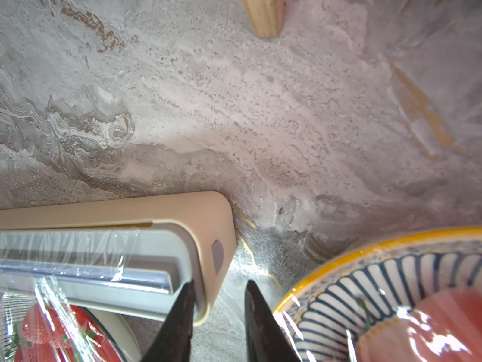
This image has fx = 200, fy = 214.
**Question:** Is the bowl @ (366, 251) at a distance of less than 4 cm from the tips of the gripper fingers? True or false?
**Answer:** False

